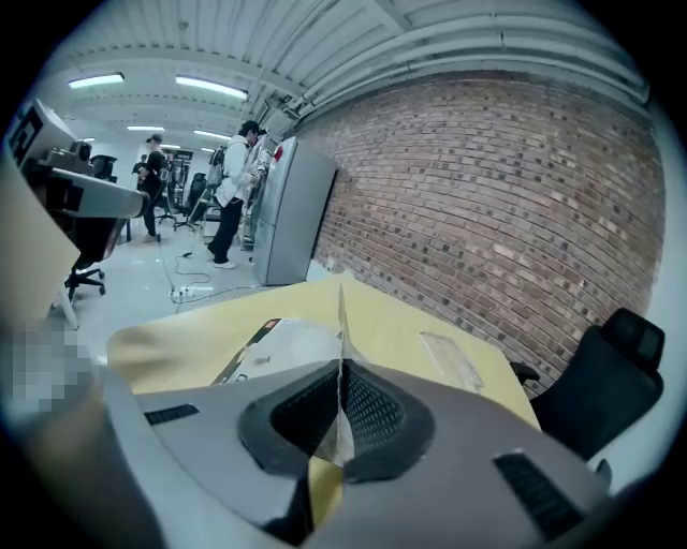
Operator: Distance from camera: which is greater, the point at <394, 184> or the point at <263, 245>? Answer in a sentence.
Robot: The point at <263, 245>, it's more distant.
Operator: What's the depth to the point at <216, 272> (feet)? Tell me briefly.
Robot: Somewhere near 5.2 ft.
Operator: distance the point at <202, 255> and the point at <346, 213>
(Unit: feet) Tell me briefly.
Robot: Best guess: 6.7 ft.
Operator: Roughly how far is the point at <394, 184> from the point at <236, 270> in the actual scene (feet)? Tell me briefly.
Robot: Approximately 6.4 ft.
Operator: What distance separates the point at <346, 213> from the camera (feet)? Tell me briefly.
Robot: Roughly 5.1 ft from the viewpoint.
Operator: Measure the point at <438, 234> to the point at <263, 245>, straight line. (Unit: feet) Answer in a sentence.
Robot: I get 5.3 ft.
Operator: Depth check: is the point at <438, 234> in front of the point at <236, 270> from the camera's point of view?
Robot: Yes.
